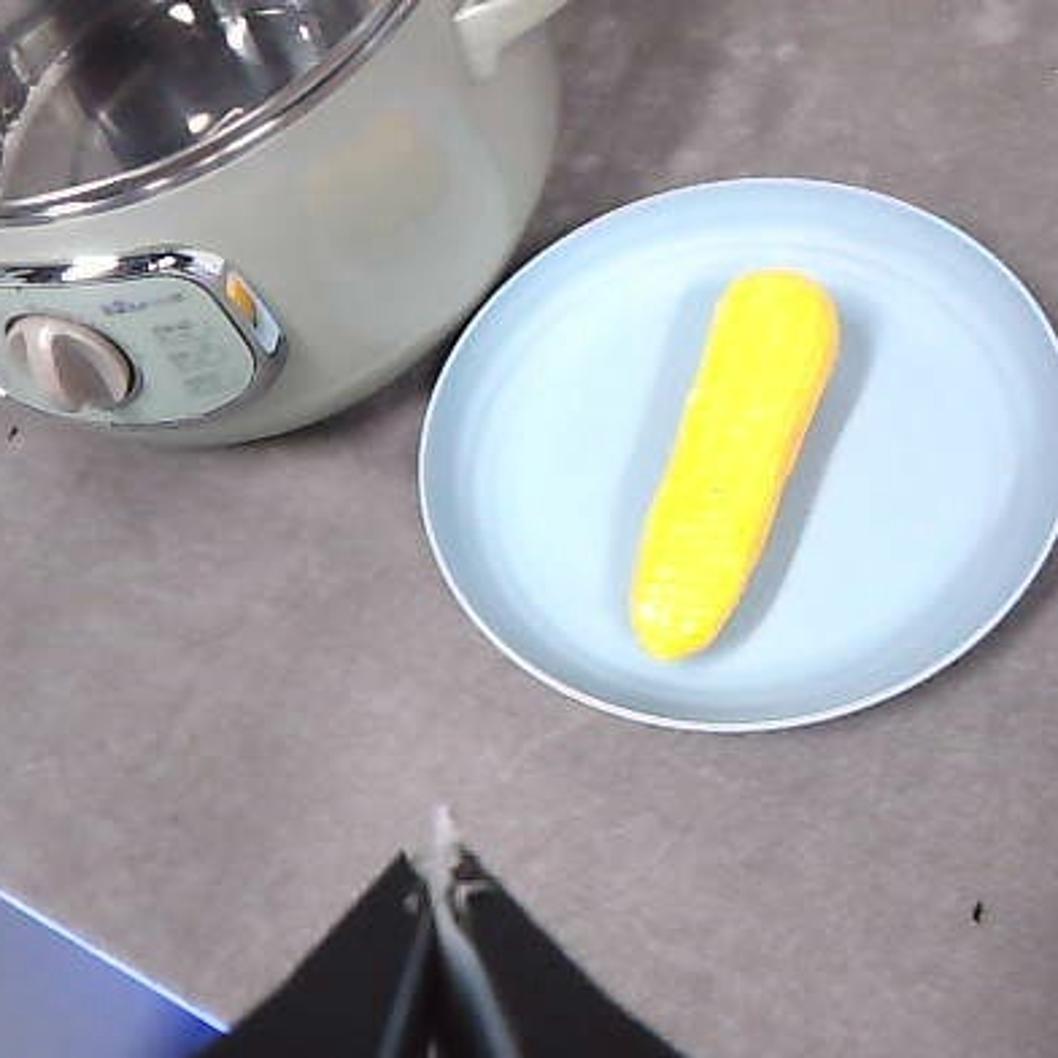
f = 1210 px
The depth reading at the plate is 39.6 centimetres.
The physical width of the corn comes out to 3.5 centimetres.
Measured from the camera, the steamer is 37.6 centimetres away.
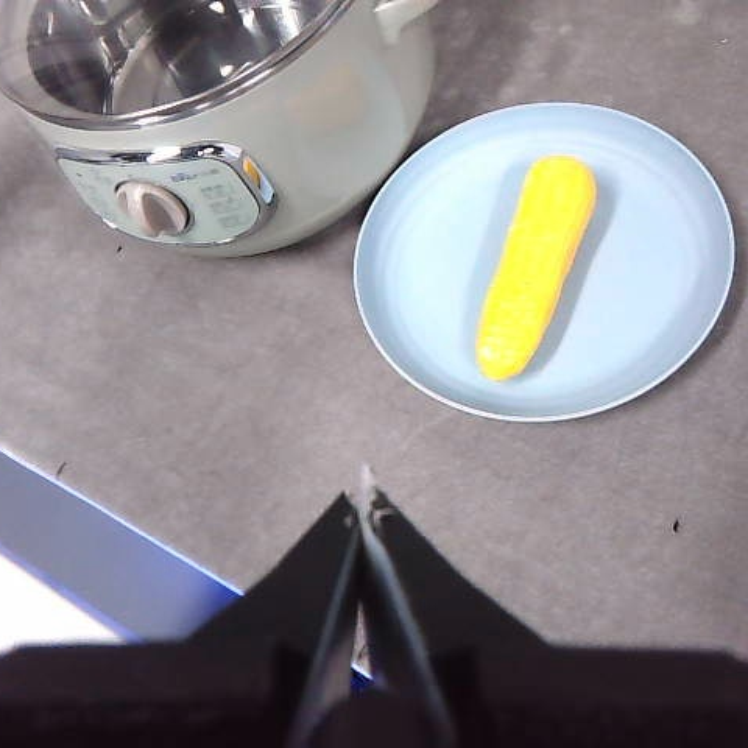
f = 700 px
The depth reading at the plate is 37.8 centimetres.
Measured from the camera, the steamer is 37.6 centimetres away.
